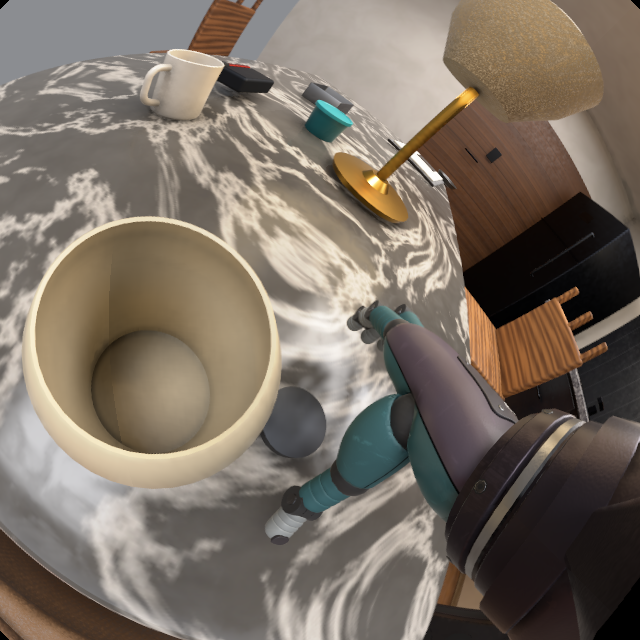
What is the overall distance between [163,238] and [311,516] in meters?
0.15

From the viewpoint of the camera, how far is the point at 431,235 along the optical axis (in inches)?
24.54

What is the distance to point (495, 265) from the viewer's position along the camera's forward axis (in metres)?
2.42

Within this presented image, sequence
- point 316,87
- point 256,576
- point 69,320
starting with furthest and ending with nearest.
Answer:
point 316,87 > point 256,576 > point 69,320

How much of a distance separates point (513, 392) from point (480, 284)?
5.745ft

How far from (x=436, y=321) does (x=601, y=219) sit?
257.7cm

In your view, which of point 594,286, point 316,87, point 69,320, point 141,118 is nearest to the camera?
point 69,320

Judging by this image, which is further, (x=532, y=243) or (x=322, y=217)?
(x=532, y=243)

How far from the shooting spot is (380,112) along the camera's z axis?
7.388 feet

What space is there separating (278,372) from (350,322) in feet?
0.43

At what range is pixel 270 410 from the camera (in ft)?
0.31

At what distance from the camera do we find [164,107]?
0.25 meters

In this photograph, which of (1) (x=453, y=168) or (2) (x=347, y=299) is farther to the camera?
(1) (x=453, y=168)

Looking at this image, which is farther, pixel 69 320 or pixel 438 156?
pixel 438 156

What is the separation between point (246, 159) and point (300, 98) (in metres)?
0.56

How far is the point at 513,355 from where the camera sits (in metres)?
1.19

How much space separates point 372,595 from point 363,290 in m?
0.34

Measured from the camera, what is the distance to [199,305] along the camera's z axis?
0.472ft

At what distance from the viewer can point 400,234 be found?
494 millimetres

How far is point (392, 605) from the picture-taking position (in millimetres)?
151

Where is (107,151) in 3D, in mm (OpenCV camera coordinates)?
(-239, -189, 192)

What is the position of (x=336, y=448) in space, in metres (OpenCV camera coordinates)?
(0.014, 0.109, 0.211)

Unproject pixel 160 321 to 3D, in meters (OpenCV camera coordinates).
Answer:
(-0.106, 0.001, 0.158)
